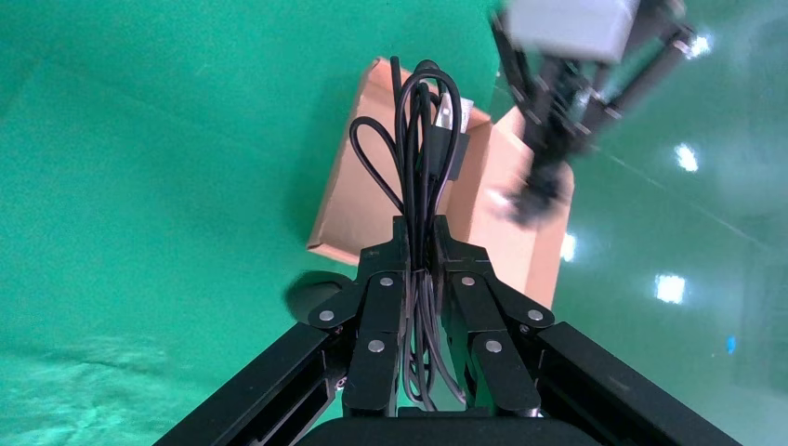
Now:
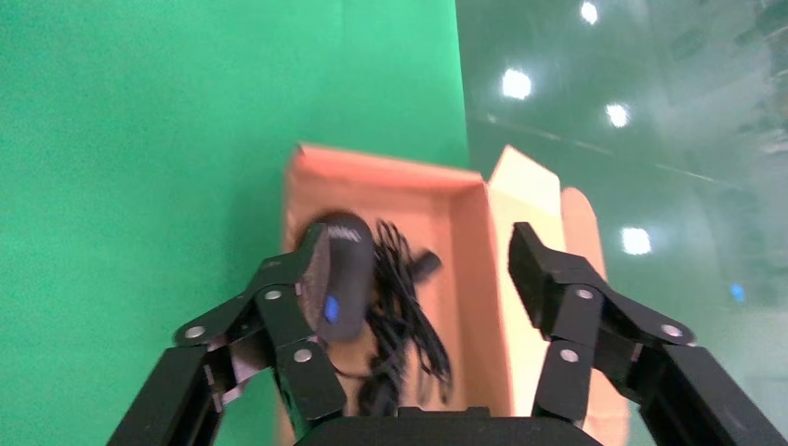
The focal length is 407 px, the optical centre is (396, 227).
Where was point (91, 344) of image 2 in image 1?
[225, 118]
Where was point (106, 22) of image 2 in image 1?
out of view
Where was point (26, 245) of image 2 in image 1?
[204, 50]
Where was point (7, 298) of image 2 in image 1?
[191, 76]
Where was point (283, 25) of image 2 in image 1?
out of view
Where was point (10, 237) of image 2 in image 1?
[197, 43]
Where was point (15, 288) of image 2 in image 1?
[195, 72]
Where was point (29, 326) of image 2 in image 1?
[198, 95]
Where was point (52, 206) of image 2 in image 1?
[220, 32]
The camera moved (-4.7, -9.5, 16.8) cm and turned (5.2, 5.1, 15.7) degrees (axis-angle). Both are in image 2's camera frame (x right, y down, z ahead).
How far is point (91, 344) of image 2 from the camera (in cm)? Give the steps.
Same point in image 1: (225, 118)
Lens distortion: small
With the camera's turn undone = (225, 118) rotated by (-5.2, -5.1, -15.7) degrees = (165, 209)
Shift in y = 209 - 344 = -135 px
Pixels from centre = 209 - 227 = -18 px
Depth = (focal length * move down - pixels from centre * move ahead) / shift = (407 * (-9.5) - (-18) * 16.8) / (-135) = (-3866.5 - (-302.4)) / (-135) = -3564.1 / (-135) = 26.4 cm
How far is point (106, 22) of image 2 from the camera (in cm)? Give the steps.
Same point in image 1: out of view, so can't triangulate
Estimated depth: about 31.7 cm
